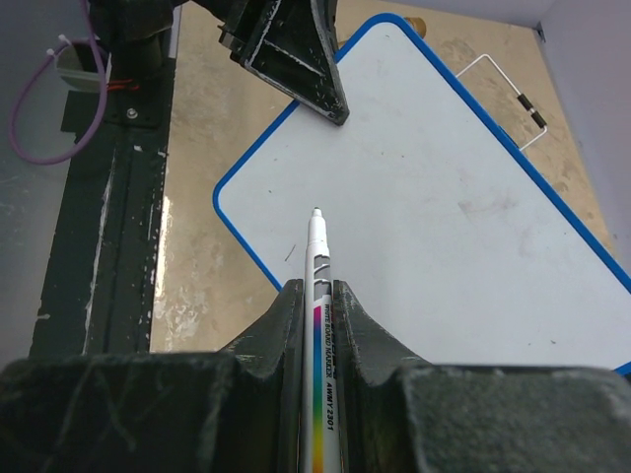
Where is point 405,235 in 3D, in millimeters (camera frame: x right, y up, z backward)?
(60, 6, -285)

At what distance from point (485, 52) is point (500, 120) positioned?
0.548 feet

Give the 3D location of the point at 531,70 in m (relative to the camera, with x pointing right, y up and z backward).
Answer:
(0.416, 0.344, -0.765)

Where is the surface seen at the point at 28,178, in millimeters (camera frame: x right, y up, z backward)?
(-349, 75, -453)

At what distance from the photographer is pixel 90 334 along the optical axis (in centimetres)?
40.8

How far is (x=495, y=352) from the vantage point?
0.277m

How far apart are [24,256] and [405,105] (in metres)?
0.429

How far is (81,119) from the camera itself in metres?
0.496

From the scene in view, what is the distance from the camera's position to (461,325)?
282mm

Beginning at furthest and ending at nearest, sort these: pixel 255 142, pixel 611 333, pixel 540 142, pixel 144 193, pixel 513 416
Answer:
pixel 540 142 > pixel 144 193 > pixel 255 142 > pixel 611 333 > pixel 513 416

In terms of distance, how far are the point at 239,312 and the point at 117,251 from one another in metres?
0.157

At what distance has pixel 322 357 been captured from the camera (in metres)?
0.108

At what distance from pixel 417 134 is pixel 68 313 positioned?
0.395m

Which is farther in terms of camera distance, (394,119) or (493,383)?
(394,119)

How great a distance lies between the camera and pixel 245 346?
8.4cm

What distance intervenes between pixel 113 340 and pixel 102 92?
31.3 cm

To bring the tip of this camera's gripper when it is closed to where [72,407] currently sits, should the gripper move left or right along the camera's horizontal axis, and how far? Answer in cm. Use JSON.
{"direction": "left", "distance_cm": 1.9}

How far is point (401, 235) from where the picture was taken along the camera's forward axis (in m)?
0.286

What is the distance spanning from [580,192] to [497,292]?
525 millimetres

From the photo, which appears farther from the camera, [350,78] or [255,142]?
[255,142]

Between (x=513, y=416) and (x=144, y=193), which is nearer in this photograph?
(x=513, y=416)

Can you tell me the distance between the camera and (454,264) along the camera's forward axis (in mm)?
278

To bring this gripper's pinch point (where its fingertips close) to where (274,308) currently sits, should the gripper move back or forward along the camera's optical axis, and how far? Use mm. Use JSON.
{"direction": "back", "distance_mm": 39}

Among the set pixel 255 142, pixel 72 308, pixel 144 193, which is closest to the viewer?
pixel 255 142

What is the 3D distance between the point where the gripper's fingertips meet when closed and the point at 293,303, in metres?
0.035

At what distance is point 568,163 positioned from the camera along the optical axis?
2.256 ft

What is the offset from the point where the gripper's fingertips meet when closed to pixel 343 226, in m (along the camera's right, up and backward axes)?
(0.017, 0.030, -0.148)
